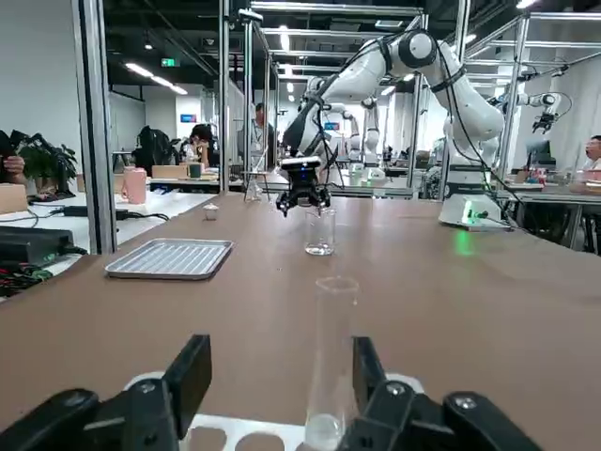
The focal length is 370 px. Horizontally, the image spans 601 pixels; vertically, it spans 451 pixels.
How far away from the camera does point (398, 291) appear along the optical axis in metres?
0.64

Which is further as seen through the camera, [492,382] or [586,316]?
[586,316]

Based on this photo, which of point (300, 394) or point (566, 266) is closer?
point (300, 394)

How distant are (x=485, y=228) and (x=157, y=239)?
1.02m

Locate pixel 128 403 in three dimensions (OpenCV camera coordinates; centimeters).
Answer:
(-4.7, 4.6, 9.7)

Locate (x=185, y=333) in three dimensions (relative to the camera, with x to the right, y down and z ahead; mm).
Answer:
(-150, 132, 468)

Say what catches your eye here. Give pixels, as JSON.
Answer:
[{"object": "clear test tube", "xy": [330, 362]}]

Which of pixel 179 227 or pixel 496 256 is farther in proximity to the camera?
pixel 179 227

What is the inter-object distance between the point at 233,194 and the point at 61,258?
117.3 cm

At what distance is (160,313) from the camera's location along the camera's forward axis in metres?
0.52

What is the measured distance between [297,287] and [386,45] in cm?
77.4

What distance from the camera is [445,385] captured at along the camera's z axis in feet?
1.25

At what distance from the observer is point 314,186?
2.944ft

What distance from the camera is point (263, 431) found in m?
0.18

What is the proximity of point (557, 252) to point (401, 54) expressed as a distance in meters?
0.68

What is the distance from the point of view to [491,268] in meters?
0.79

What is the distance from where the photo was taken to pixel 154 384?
0.11 metres

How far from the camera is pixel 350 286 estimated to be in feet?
0.48
